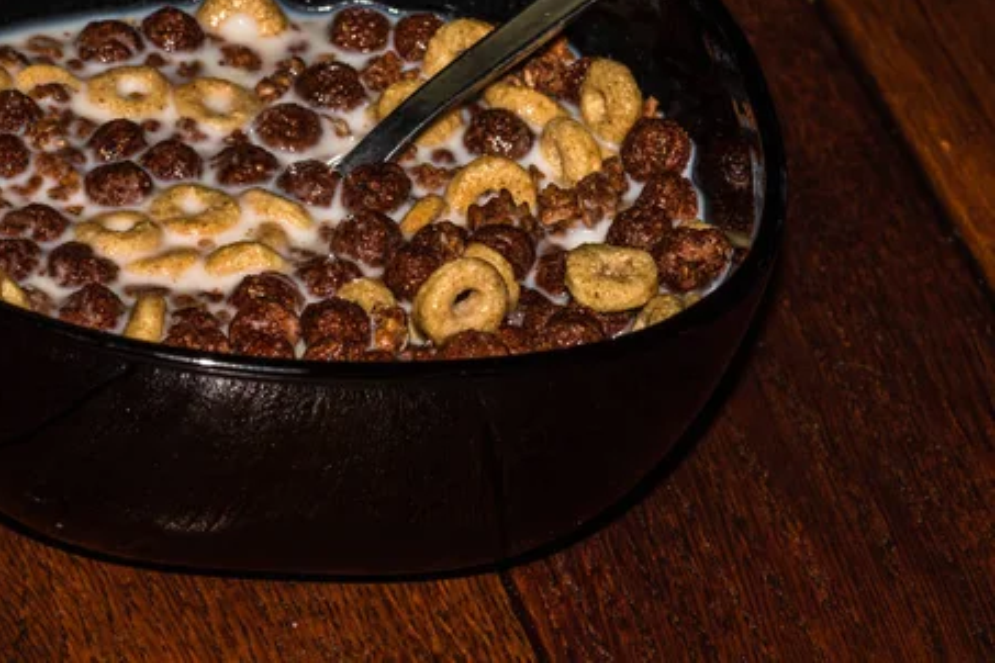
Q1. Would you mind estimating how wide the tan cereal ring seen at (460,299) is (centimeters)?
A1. I'd put it at 1.4 centimeters.

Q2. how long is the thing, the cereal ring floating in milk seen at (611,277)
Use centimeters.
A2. Maybe 1.4 centimeters.

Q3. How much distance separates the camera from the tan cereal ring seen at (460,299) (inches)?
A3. Estimated at 20.7 inches.

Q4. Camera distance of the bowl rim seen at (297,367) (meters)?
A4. Roughly 0.474 meters.

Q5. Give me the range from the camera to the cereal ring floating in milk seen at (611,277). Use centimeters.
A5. Approximately 53.2 centimeters.

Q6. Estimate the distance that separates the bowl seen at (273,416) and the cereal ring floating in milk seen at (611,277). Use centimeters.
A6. About 7.4 centimeters apart.

